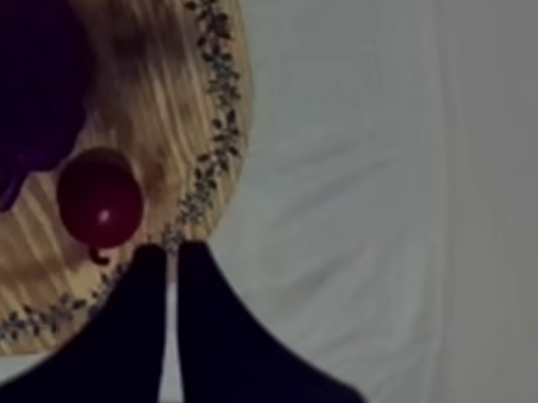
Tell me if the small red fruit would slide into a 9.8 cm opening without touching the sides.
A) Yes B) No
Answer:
A)
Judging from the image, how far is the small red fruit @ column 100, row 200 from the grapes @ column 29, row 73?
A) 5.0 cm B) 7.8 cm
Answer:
B)
